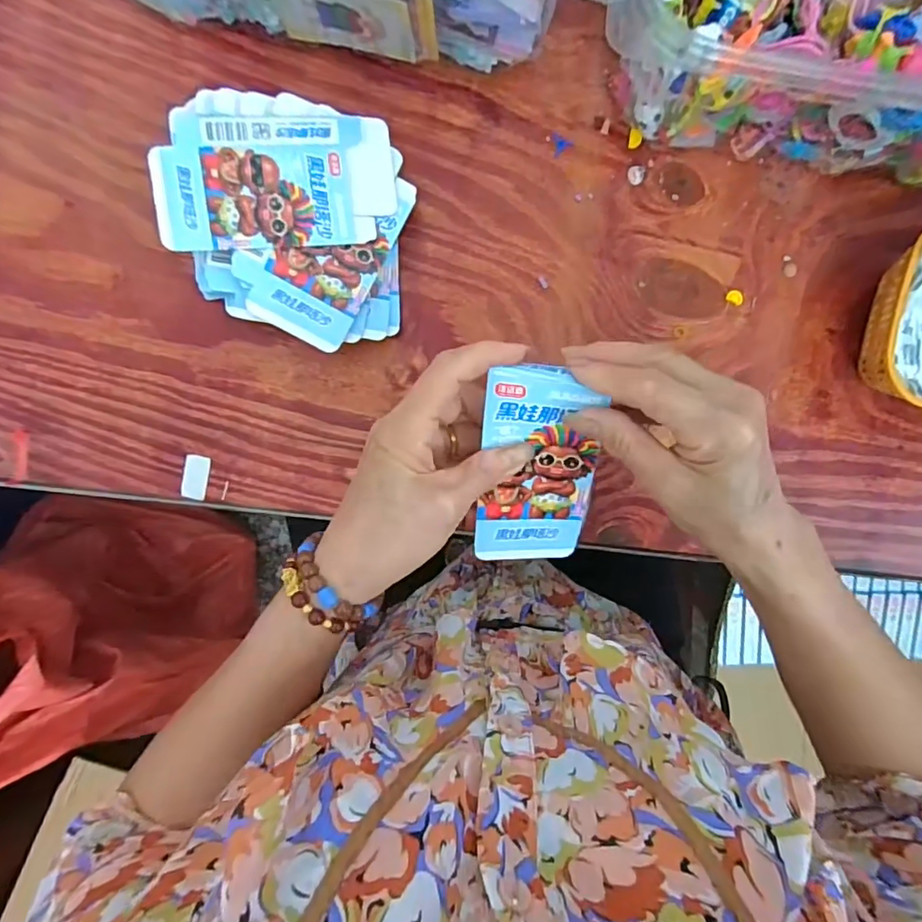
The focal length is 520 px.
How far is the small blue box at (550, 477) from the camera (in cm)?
30.0
